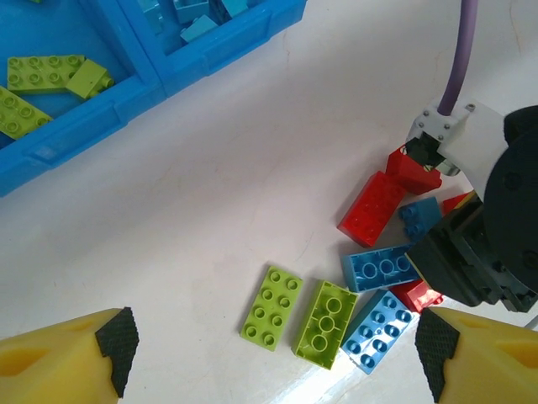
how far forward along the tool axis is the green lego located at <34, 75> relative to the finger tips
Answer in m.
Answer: 0.237
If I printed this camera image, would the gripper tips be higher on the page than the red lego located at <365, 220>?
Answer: Nope
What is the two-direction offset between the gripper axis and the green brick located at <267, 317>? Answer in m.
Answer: 0.004 to the left; 0.134 down
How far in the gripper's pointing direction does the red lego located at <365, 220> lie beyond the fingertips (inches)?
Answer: 7.3
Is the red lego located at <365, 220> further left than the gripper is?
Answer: Nope
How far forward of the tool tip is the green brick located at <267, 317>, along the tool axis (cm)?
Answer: 13.7
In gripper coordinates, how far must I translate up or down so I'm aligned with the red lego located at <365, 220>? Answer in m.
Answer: 0.069 down
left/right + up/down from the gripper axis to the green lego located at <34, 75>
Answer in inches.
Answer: 8.3 to the left; 1.9 up
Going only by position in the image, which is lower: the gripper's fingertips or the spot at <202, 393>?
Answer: The spot at <202, 393>
